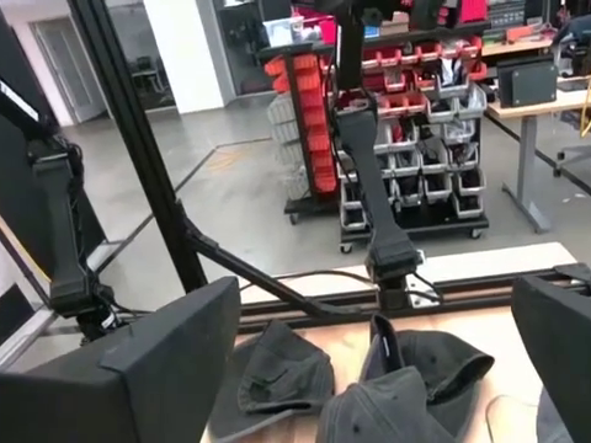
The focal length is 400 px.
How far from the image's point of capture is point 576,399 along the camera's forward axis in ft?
0.25

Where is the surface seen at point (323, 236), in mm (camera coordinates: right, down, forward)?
(198, 107, 2737)

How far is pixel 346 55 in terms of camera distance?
25.38 inches

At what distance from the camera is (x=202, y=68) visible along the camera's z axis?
226.60 inches

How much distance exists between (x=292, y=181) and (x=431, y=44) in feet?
4.65

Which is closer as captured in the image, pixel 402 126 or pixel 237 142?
pixel 402 126

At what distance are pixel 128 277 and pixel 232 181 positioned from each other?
62.01 inches

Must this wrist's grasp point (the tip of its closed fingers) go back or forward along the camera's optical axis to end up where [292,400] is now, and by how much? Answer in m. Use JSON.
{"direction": "forward", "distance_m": 0.478}

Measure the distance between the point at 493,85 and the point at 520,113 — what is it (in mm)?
277

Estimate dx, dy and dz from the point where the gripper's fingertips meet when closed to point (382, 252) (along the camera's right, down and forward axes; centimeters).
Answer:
(13.4, 3.7, 58.8)

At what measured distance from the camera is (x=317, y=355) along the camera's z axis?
68.0 cm

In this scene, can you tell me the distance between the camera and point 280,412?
1.900ft

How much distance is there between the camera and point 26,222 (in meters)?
2.67

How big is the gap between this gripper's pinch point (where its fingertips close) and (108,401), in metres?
0.07

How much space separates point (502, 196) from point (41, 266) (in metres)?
3.22

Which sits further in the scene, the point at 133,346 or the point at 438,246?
the point at 438,246

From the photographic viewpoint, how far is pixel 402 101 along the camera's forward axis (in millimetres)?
2265

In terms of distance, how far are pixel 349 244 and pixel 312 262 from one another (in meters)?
0.27

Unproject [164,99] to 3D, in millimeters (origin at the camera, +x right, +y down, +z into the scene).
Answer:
(-1983, -1872, 6280)

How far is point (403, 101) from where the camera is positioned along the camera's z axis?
7.411 feet

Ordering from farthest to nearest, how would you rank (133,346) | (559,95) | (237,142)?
(237,142) > (559,95) > (133,346)

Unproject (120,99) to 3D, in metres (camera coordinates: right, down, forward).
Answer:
(-0.254, -0.179, 0.605)

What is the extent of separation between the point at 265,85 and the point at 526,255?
5540 millimetres

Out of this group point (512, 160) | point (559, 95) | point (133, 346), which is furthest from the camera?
point (512, 160)

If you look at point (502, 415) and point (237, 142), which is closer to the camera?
point (502, 415)

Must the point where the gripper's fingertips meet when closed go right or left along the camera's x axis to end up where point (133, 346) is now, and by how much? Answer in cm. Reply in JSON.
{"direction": "left", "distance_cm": 4.9}

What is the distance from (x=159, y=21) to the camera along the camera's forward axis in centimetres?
556.8
